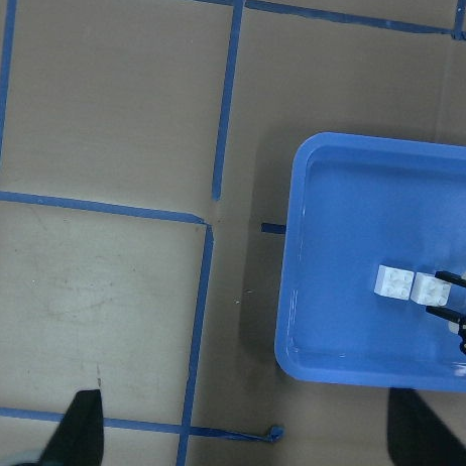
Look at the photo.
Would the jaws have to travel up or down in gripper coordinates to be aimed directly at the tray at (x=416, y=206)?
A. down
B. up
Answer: B
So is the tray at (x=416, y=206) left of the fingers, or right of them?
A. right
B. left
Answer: A
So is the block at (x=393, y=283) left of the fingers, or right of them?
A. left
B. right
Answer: B
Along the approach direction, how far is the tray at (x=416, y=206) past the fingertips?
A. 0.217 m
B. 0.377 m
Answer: B
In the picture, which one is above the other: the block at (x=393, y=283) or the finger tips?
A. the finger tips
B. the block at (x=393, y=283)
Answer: B
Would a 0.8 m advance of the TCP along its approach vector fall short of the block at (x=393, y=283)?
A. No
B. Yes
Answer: A
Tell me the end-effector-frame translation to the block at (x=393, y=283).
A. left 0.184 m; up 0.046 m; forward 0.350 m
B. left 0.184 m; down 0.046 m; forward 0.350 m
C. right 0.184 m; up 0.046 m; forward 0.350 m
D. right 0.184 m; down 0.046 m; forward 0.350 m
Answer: D
